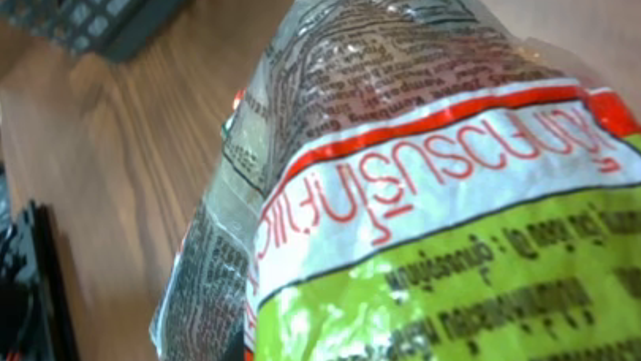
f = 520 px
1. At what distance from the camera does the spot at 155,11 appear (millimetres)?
552
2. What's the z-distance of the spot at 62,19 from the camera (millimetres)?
512
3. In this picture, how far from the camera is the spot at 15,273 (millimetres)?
466
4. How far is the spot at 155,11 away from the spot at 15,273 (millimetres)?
305
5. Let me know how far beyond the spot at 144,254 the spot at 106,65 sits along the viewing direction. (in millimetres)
186
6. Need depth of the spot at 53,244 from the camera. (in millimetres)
500
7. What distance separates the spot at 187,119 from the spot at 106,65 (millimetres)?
214
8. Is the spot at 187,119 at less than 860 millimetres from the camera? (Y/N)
Y.
